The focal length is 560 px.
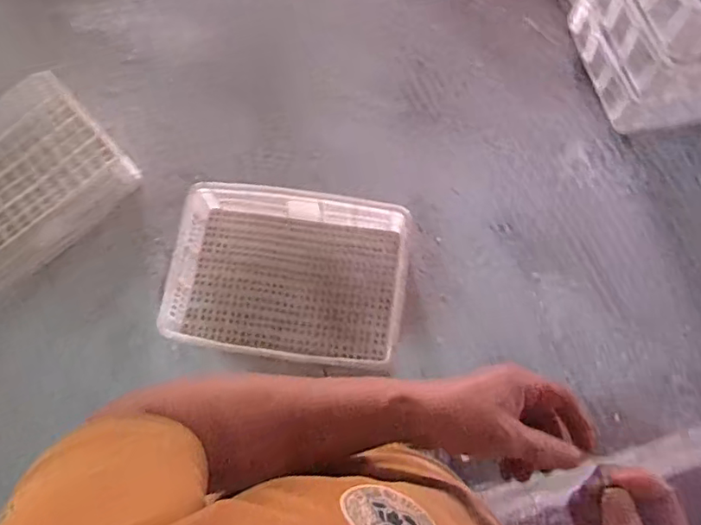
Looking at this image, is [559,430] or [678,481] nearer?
[559,430]

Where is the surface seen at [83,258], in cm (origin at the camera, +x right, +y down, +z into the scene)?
(-70.3, -1.0, 146.8)

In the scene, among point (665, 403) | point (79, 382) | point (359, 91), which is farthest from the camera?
point (359, 91)

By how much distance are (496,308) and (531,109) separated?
0.610 m

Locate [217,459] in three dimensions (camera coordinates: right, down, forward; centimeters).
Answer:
(-8.9, 13.2, 37.5)

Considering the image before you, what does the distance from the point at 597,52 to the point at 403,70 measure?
1.741 feet

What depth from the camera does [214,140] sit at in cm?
159.5

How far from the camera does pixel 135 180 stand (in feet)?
4.955

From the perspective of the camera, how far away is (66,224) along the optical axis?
144.6 cm

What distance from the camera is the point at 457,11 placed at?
1.813 m

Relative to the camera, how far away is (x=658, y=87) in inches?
52.07

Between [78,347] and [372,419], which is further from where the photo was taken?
[78,347]

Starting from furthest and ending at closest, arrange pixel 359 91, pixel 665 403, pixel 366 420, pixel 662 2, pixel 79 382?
pixel 359 91
pixel 79 382
pixel 665 403
pixel 662 2
pixel 366 420

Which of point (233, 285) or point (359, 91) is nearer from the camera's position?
point (233, 285)

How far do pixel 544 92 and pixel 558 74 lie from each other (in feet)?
0.289

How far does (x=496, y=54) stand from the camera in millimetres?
1752

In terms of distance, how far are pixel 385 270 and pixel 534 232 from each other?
416mm

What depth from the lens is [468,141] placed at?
1.596 meters

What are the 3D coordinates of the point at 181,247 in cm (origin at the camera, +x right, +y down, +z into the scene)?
(-43.0, -3.8, 141.8)

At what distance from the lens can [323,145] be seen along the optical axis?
1.552 meters

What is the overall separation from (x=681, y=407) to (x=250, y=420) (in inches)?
50.91

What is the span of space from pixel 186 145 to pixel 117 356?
24.10 inches

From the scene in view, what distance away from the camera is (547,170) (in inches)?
61.63
